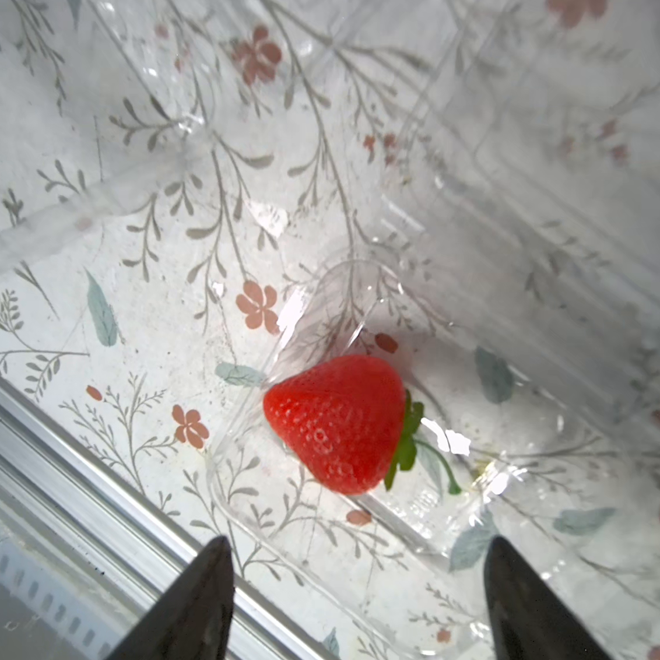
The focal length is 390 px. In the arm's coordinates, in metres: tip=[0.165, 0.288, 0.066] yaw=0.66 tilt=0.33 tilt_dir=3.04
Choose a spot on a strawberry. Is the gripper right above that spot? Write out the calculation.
Strawberry: at (343, 414)
Where the gripper would land: (398, 453)
Error right in the picture: about -0.011 m
Error up in the picture: about 0.027 m
Picture right, in the arm's axes = (cos(yaw), sin(yaw)) = (cos(0.66), sin(0.66)) = (0.790, 0.613)
Picture up, in the arm's axes = (-sin(yaw), cos(yaw)) = (-0.613, 0.790)
Move = error right * picture right + error up * picture up = -0.011 * (0.790, 0.613) + 0.027 * (-0.613, 0.790) = (-0.025, 0.015) m
Target = tip + move = (0.165, 0.288) + (-0.025, 0.015) = (0.140, 0.303) m
Distance to move = sqrt((-0.025)^2 + 0.015^2) = 0.029 m
Lined up (within 0.02 m)? 0.029 >= 0.02, so no
